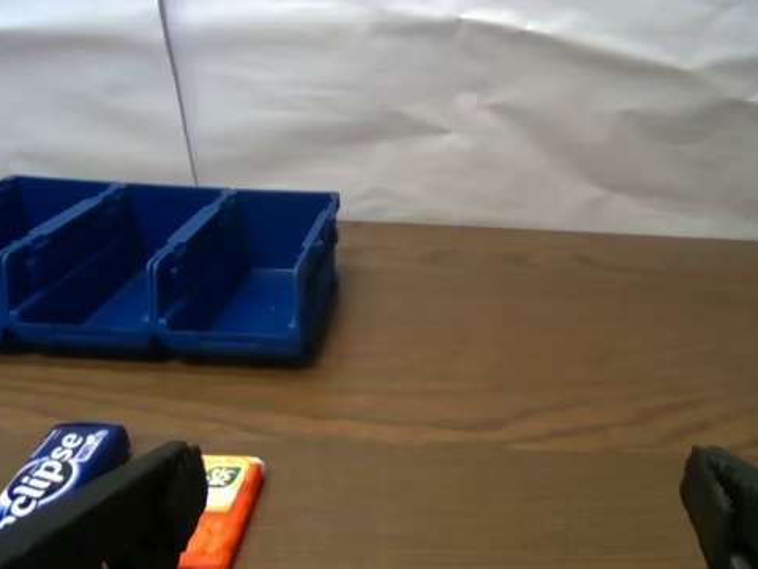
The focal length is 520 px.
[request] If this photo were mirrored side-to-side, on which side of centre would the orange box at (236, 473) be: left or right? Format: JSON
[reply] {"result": "right"}
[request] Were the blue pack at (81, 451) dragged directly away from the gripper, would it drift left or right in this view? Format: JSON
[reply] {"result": "left"}
